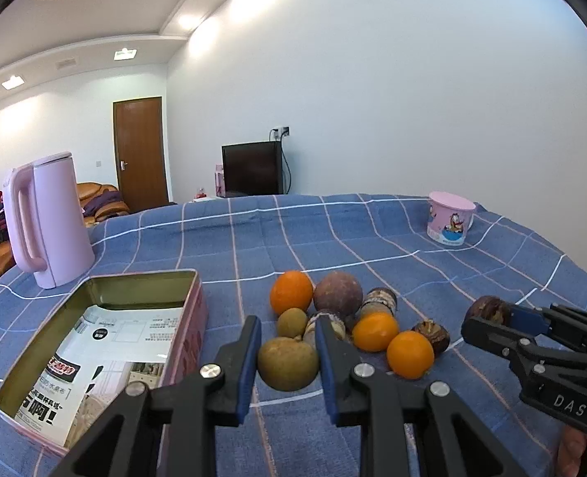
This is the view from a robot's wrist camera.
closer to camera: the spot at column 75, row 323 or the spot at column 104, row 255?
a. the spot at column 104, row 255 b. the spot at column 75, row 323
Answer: b
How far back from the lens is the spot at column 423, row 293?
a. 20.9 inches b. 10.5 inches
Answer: b
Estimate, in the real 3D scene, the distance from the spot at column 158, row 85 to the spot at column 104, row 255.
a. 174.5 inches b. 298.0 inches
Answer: a
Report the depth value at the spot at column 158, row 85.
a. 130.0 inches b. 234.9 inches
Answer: a
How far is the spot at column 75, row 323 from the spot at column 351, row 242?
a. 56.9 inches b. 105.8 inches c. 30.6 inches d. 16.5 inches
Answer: d
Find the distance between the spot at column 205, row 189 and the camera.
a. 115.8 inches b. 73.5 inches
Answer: a
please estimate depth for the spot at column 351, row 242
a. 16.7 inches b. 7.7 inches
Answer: a
